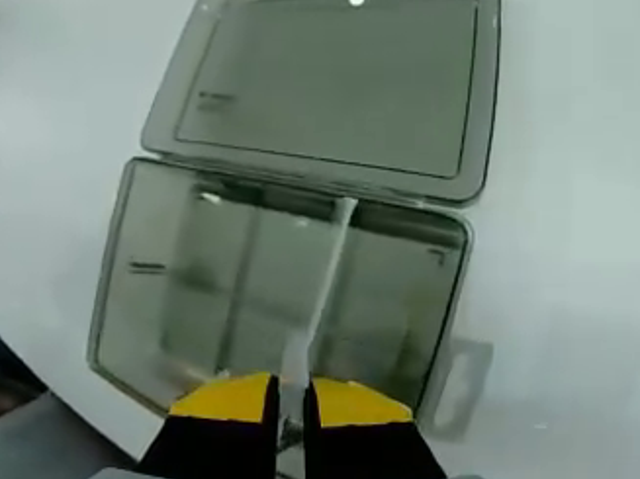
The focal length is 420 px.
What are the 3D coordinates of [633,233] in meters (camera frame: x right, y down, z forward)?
(0.133, 0.002, 0.139)

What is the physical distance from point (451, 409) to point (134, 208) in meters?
0.177

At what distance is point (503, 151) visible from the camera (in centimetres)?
16.6

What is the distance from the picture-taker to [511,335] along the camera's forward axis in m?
0.158

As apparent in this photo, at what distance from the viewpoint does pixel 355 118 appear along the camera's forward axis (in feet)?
0.545

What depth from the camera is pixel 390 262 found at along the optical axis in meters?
0.179

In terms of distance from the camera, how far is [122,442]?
0.236 meters

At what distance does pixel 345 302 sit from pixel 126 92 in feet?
0.701

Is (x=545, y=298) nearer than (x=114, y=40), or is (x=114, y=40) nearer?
(x=545, y=298)

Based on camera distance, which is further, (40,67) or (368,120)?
(40,67)

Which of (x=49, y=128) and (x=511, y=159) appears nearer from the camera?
(x=511, y=159)

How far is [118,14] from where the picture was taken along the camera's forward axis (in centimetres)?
27.9

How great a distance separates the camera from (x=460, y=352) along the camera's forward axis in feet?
0.543

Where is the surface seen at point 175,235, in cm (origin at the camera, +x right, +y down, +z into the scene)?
(-8.1, -0.1, 22.3)

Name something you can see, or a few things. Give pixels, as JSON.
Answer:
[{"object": "clear divider", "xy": [320, 282]}]

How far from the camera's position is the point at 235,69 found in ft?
0.631

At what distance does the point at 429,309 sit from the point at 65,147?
0.973ft

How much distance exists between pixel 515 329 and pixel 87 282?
26.5cm
